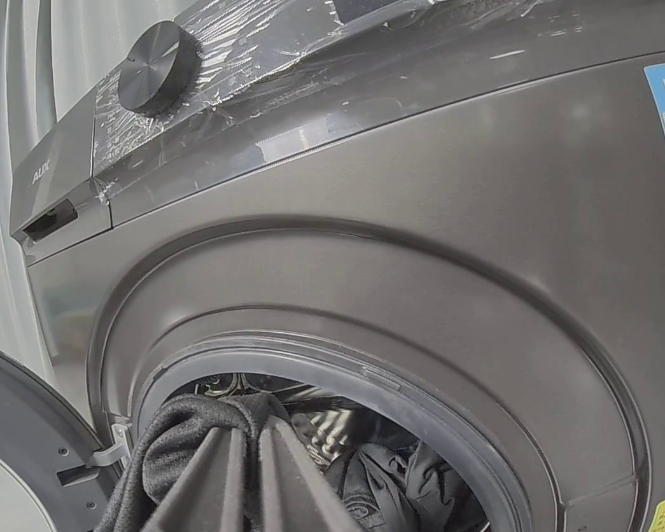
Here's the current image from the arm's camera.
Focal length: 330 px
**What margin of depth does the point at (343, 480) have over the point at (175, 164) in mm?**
around 205 mm

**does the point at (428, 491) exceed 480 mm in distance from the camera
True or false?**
false

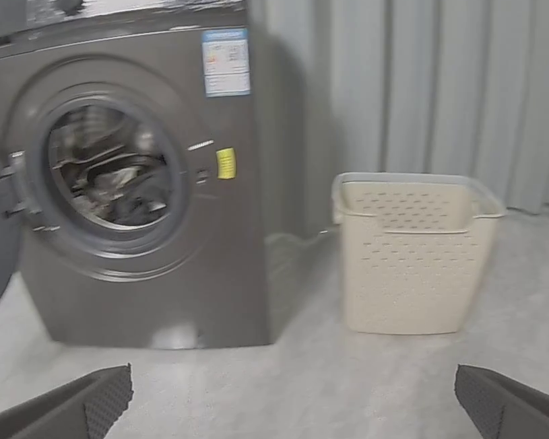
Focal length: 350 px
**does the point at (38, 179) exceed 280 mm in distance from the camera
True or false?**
true

